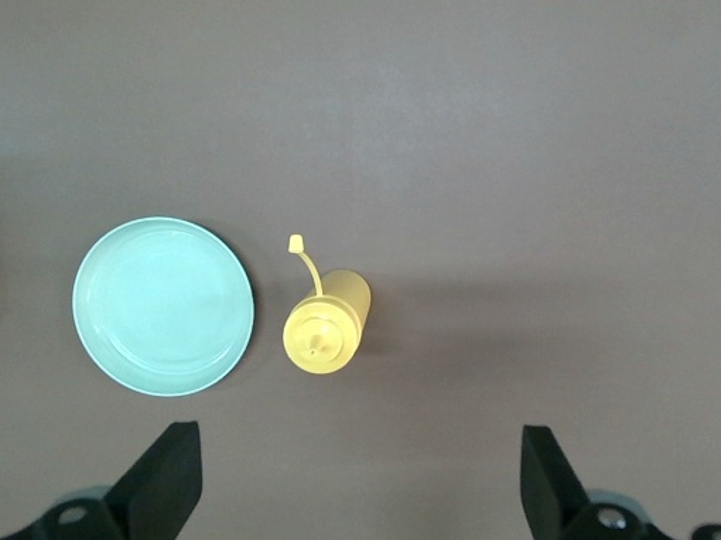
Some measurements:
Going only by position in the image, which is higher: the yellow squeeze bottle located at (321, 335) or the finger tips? The yellow squeeze bottle located at (321, 335).
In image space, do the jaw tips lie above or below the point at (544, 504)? Above.
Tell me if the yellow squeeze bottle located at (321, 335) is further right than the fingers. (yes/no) No.
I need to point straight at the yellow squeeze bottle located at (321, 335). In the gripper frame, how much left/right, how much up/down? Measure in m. Left: 0.050 m / down: 0.047 m.
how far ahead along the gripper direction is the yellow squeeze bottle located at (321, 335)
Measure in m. 0.266 m.
